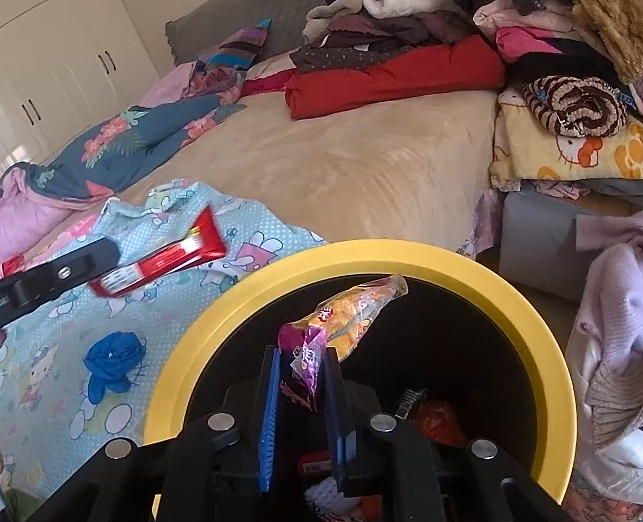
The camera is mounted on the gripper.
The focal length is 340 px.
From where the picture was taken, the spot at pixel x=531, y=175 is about 54.2 centimetres away.
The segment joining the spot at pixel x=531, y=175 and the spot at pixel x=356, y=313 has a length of 59.7 centimetres.
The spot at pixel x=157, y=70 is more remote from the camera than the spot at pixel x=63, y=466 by 227.2 centimetres.
